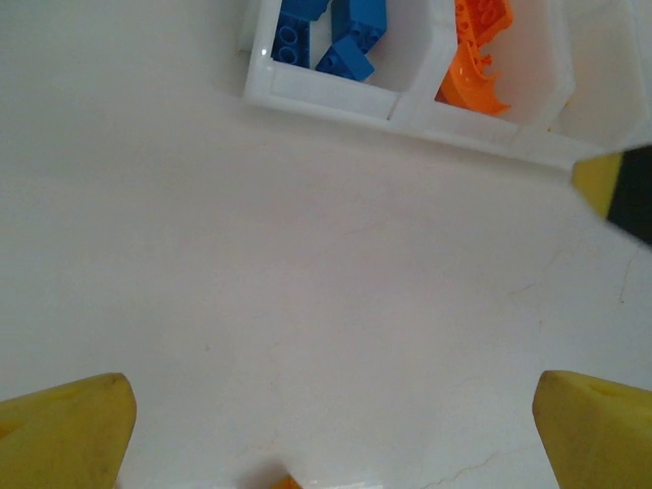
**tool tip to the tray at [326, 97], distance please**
217 millimetres.

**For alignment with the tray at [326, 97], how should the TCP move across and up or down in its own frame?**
3 millimetres to the left, then 45 millimetres up.

